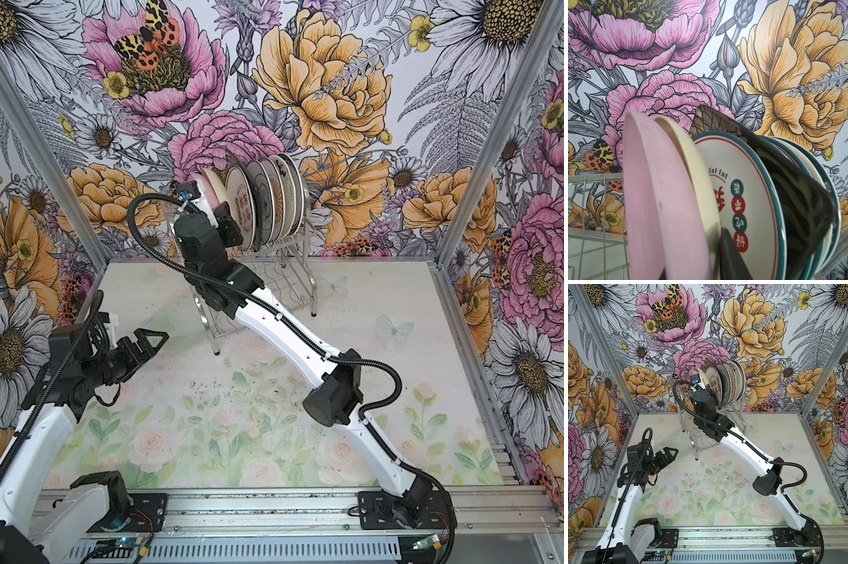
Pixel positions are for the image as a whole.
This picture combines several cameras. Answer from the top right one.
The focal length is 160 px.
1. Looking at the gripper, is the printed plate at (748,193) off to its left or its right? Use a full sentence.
From the hand's current position, the printed plate at (748,193) is to the right.
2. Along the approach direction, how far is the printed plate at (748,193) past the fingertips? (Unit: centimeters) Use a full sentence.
The forward offset of the printed plate at (748,193) from the gripper's fingertips along the gripper's axis is 6.0 cm.
